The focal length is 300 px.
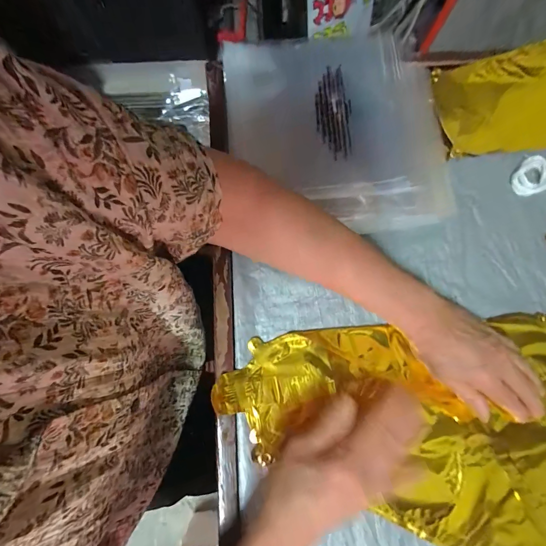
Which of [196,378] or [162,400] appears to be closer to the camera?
[162,400]

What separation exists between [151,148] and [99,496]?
10.57 inches

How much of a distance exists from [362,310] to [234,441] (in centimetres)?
20.2

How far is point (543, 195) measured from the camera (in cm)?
38.1

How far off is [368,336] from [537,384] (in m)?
0.188

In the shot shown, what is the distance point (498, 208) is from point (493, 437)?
0.272 meters

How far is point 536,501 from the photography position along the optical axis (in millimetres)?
321

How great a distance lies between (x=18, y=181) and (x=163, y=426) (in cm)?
32.4

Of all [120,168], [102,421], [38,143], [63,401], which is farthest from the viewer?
[102,421]

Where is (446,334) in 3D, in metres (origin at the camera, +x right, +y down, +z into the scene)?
(0.175, 0.062, 0.307)

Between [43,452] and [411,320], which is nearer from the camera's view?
[43,452]

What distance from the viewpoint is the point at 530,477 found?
32.8 cm

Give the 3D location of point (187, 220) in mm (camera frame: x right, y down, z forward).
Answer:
(-64, -39, 227)

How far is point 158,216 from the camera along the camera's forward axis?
8.25 inches

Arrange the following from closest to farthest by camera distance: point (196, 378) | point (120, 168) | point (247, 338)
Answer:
point (120, 168) < point (247, 338) < point (196, 378)

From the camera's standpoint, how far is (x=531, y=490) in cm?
32.4

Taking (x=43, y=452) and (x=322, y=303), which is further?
(x=322, y=303)

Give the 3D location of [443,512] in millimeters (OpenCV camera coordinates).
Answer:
(177, 249, 316)

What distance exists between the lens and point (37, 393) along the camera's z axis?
18.6 centimetres

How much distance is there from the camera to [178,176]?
20.6cm

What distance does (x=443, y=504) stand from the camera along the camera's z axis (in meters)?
0.318

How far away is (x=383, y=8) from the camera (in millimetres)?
1130

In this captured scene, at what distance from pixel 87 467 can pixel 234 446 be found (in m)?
0.143
